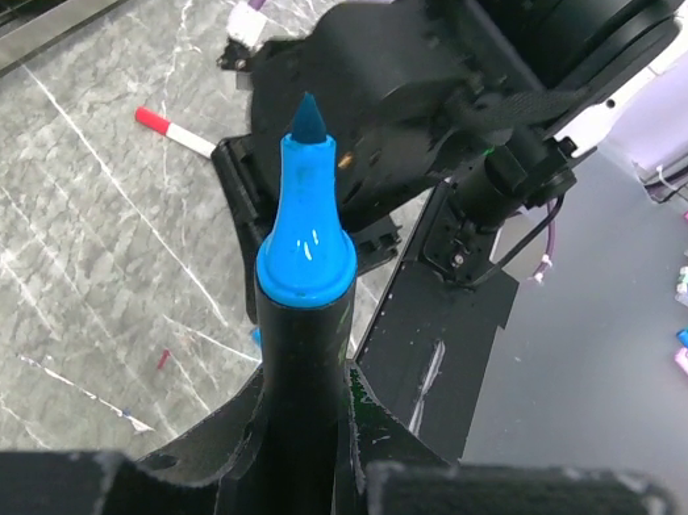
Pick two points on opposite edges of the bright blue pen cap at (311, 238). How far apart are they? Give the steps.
Actual size ≈ 2.5 cm
Edge pixels: (298, 307), (332, 138)
Size in pixels = √((332 - 298)² + (307 - 138)²) = 172 px
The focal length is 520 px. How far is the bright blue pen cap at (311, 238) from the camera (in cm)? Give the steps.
Depth = focal length × actual size / size in pixels = 520 × 2.5 / 172 = 7.6 cm
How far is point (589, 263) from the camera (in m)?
0.609
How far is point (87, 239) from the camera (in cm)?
39.2
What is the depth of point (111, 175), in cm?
42.1
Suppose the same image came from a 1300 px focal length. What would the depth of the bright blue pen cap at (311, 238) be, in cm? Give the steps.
Depth = focal length × actual size / size in pixels = 1300 × 2.5 / 172 = 18.9 cm
